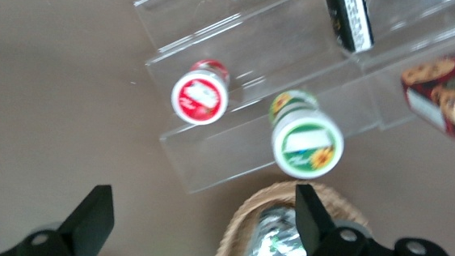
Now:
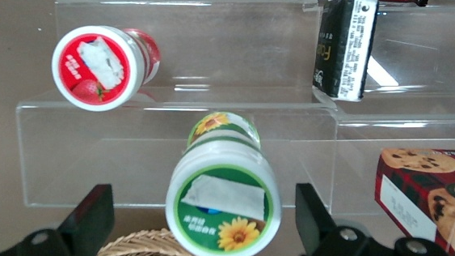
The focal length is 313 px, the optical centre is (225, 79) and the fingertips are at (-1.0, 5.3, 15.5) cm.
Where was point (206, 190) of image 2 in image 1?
[295, 142]
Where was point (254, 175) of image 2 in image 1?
[317, 124]
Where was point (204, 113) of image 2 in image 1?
[273, 97]
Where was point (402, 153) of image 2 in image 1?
[415, 70]
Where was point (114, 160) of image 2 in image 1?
[230, 147]
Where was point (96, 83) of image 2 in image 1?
[204, 107]
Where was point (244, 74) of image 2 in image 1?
[287, 57]
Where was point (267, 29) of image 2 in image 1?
[291, 20]
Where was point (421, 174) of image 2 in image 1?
[427, 81]
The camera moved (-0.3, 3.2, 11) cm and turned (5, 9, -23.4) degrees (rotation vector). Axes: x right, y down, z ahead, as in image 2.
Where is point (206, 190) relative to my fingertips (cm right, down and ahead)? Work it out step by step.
Match in image 1: (295, 142)
Lens distortion: small
With the camera's turn undone = (295, 142) rotated by (-5, -9, 23.4) degrees = (211, 182)
Parallax in y = 182 - 190 = -8 px, too small to triangulate
Depth by eye ≈ 14.2 cm
Right of the camera = (x - centre x) × depth / focal length = (206 - 225) × 14.2 / 313 = -0.9 cm
Down from the camera = (y - centre y) × depth / focal length = (190 - 79) × 14.2 / 313 = 5.0 cm
From the fingertips = (right, down, depth) - fingertips = (-0.9, 5.0, 14.2) - (-1.0, 5.3, 15.5) = (0.1, -0.3, -1.3) cm
If I closed now, would that point be between the fingertips? yes
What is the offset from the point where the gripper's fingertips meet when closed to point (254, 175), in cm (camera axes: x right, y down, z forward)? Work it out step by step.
Match in image 1: (317, 124)
Lens distortion: small
With the camera's turn undone = (317, 124) rotated by (-5, -9, 23.4) degrees = (238, 173)
Parallax in x = 238 - 254 = -16 px
Pixels from centre = 238 - 225 = 13 px
Depth = (focal length × move right - pixels from centre × move ahead) / parallax = (313 × (-0.3) - 13 × 11) / (-16) = (-93.9 - 143) / (-16) = -236.9 / (-16) = 14.8 cm
Right of the camera = (x - centre x) × depth / focal length = (254 - 225) × 14.8 / 313 = 1.4 cm
Down from the camera = (y - centre y) × depth / focal length = (175 - 79) × 14.8 / 313 = 4.5 cm
From the fingertips = (right, down, depth) - fingertips = (1.4, 4.5, 14.8) - (-1.0, 5.3, 15.5) = (2.4, -0.8, -0.7) cm
If I closed now, would that point be between the fingertips? maybe
